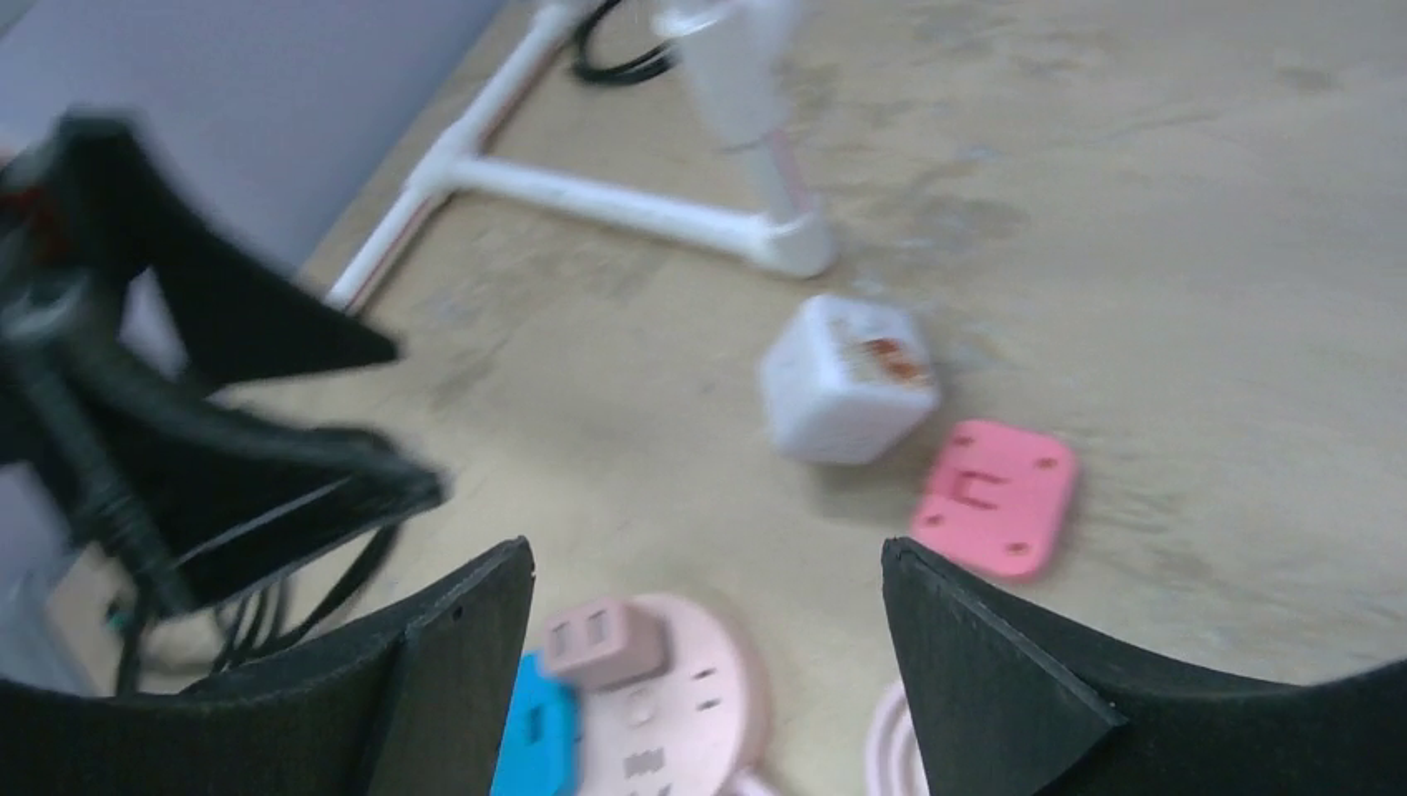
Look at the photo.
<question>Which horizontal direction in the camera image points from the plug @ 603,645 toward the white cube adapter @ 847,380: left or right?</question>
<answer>right</answer>
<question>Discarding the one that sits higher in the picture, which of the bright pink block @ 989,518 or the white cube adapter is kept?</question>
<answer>the bright pink block</answer>
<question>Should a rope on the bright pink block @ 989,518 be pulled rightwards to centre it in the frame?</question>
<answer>no</answer>
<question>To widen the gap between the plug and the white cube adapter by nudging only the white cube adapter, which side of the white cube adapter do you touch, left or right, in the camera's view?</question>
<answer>left</answer>
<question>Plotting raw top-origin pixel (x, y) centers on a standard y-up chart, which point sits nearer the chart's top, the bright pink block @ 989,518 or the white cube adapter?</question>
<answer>the bright pink block</answer>
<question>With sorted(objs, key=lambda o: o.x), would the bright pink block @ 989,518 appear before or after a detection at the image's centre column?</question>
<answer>after</answer>
